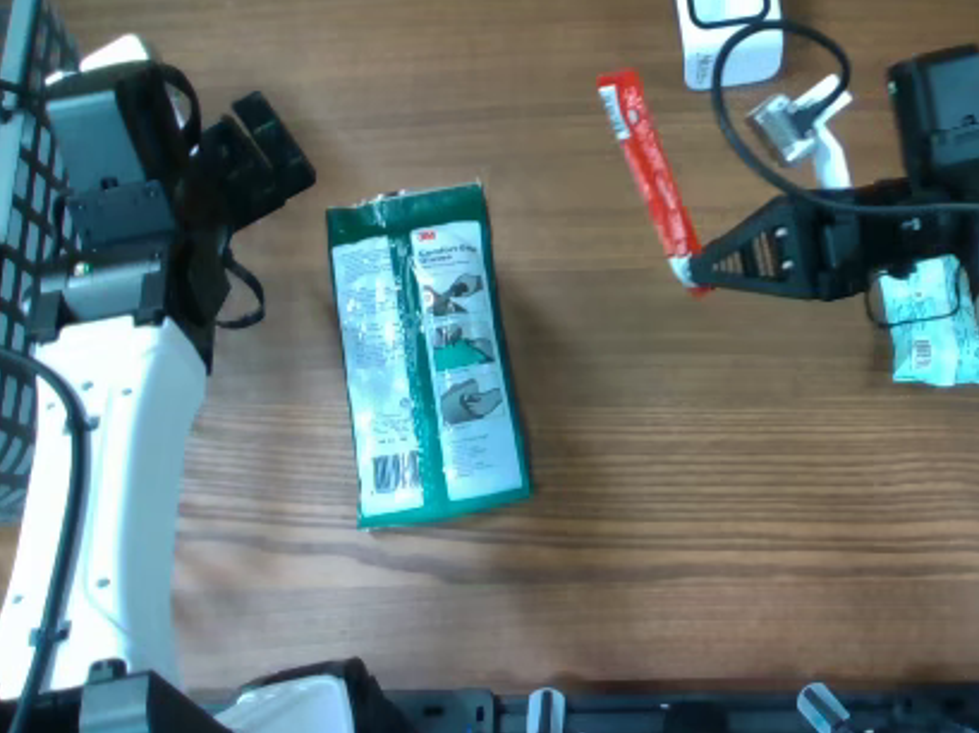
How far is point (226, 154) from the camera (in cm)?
68.6
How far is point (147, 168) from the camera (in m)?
0.568
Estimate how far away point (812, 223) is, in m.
0.682
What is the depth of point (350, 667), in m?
0.701
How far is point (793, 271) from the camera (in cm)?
69.3
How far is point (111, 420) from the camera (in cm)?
48.1
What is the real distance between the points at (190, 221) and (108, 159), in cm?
5.6
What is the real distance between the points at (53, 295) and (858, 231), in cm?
43.6
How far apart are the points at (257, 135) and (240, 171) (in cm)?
3.0
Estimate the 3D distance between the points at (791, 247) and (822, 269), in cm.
2.7
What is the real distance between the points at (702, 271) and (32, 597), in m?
0.412
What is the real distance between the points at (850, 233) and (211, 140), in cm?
40.0
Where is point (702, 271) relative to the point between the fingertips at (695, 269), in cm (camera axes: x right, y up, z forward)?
0.4, -0.2, -0.5
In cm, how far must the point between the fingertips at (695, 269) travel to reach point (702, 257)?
1.0
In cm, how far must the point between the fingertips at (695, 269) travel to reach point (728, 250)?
2.5
